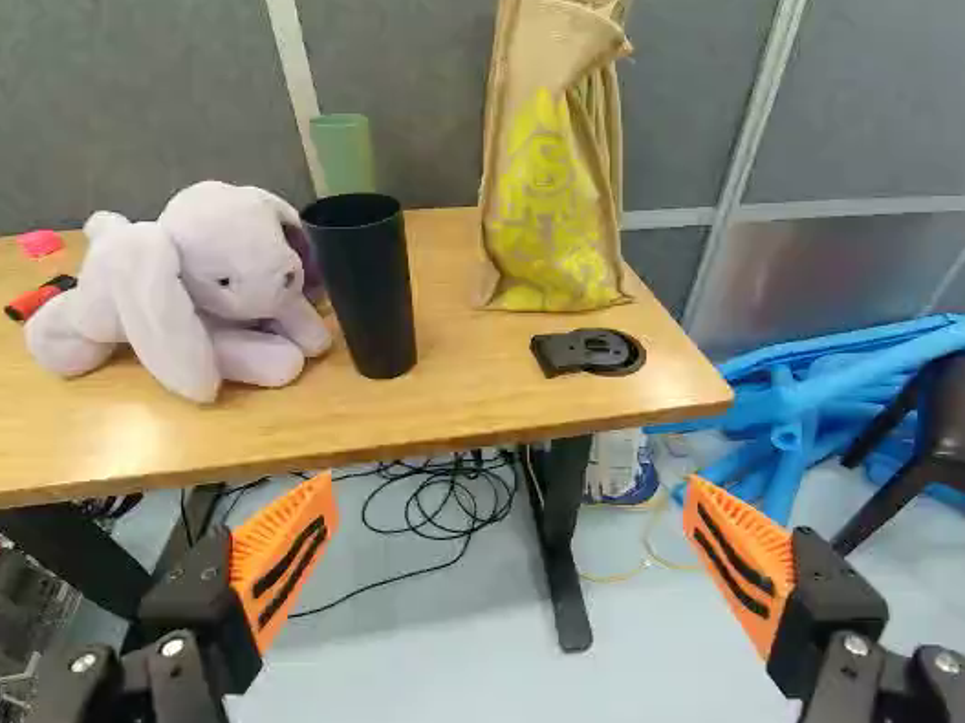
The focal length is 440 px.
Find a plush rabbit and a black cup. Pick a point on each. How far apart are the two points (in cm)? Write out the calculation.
Plush rabbit: pixel (191, 299), depth ≈ 38.5 cm
Black cup: pixel (361, 288), depth ≈ 38.5 cm
Difference across the image ≈ 15.0 cm
Depth difference = 38.5 - 38.5 = 0.0 cm
Straight-line distance = √(difference across the image² + depth difference²) = √(15.0² + 0.0²) = 15.0 cm
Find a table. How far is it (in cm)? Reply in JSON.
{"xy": [429, 381], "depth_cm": 46.9}
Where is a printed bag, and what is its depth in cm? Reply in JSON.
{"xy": [552, 161], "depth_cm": 42.6}
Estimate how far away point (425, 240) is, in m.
0.744
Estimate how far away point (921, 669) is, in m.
0.075
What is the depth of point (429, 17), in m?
0.698
